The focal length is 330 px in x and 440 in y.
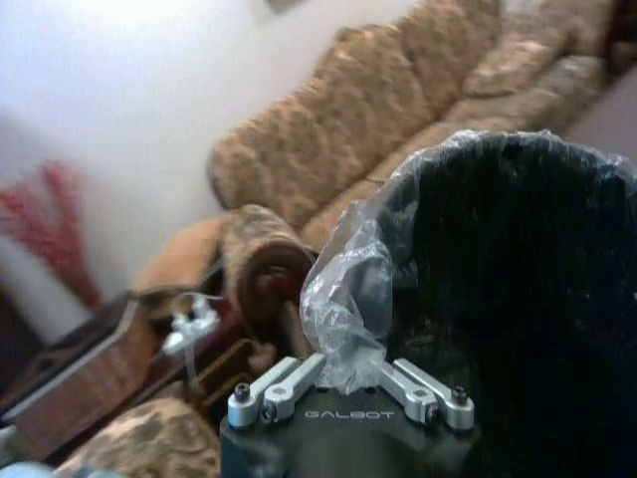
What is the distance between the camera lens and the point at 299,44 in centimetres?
195.1

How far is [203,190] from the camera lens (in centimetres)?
188.3

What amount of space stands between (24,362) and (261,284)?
4.346ft

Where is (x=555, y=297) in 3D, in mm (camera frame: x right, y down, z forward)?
(146, 26, 201)

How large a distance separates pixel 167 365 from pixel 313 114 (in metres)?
1.165

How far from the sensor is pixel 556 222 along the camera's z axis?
0.196 meters

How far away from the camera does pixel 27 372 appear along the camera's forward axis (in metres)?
1.189

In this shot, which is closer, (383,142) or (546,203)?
(546,203)

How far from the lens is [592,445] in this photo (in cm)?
19.5

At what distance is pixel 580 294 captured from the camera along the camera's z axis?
195 millimetres

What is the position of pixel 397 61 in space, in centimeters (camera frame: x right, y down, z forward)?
(43.6, -79.1, 188.3)

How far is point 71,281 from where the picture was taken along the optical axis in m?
1.559

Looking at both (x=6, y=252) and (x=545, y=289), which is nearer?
(x=545, y=289)

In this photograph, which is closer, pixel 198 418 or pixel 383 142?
pixel 198 418

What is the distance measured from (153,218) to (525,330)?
194.1cm

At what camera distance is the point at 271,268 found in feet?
3.903

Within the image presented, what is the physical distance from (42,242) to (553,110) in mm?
2404
